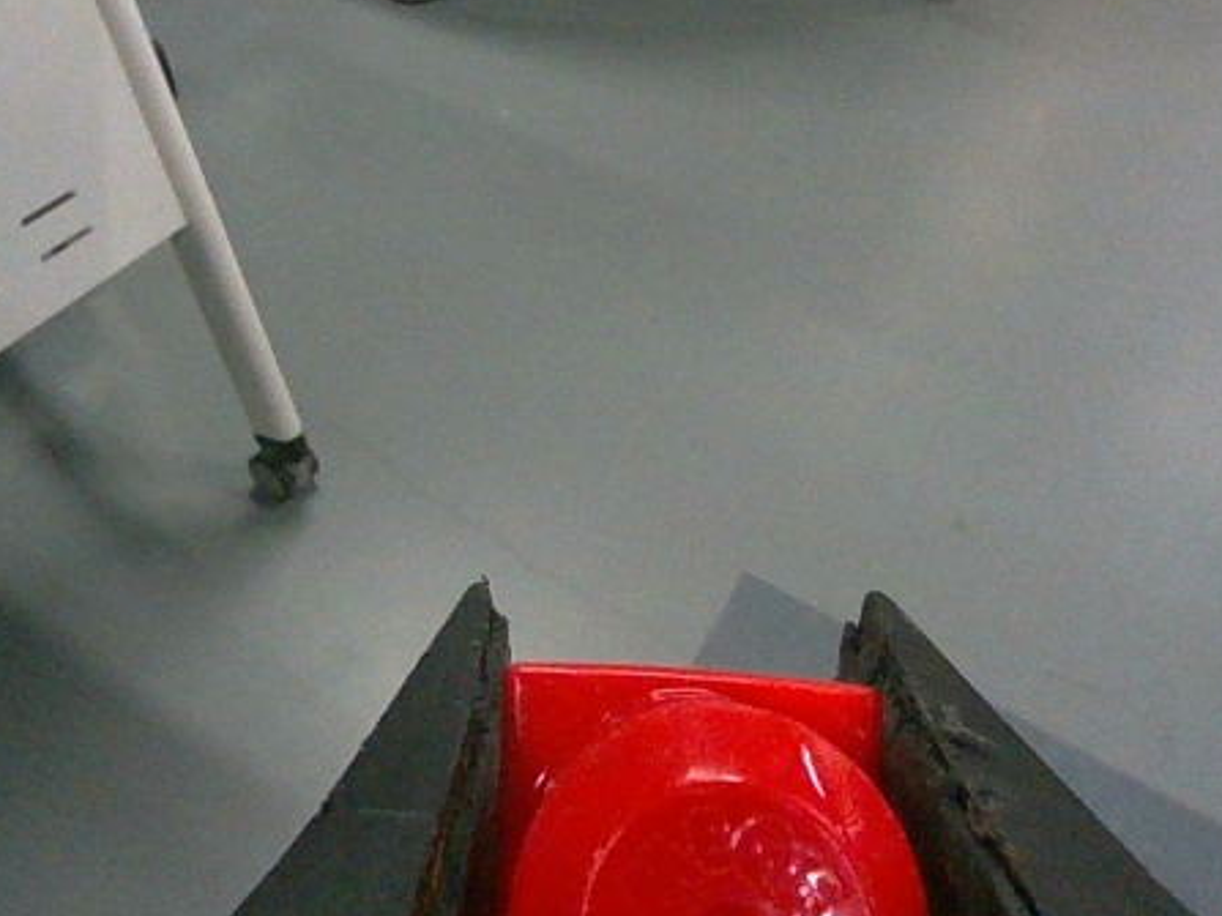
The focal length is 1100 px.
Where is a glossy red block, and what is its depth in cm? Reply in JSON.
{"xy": [698, 857], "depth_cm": 6.8}
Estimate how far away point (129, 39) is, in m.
0.84
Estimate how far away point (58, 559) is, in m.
1.10
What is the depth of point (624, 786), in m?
0.07
